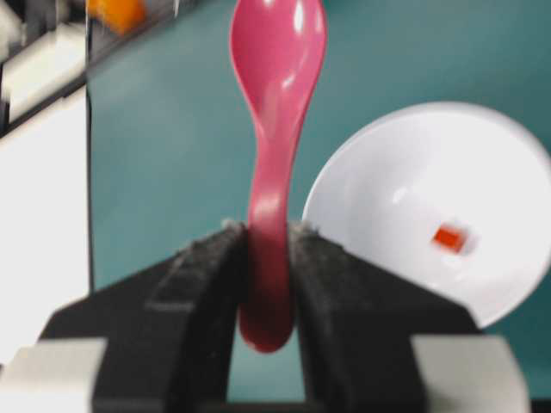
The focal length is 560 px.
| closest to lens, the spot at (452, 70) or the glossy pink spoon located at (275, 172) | glossy pink spoon located at (275, 172) |
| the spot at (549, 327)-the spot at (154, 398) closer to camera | spot at (154, 398) |
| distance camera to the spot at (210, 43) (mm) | 602 |
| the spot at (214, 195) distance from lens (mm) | 507 |
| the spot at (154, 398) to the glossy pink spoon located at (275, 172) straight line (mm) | 85 |
